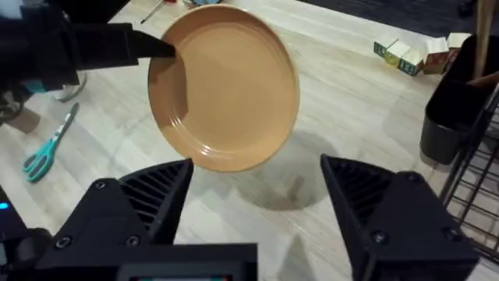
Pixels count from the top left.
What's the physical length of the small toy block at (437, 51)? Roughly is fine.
Approximately 0.06 m.

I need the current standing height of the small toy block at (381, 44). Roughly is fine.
Its top is 0.03 m up.

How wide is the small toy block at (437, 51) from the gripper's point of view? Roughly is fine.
Around 0.03 m, I'd say.

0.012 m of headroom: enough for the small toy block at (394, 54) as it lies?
Nope

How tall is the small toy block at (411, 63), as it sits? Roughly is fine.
It's 0.03 m tall.

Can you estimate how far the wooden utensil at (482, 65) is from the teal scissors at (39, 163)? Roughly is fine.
roughly 0.87 m

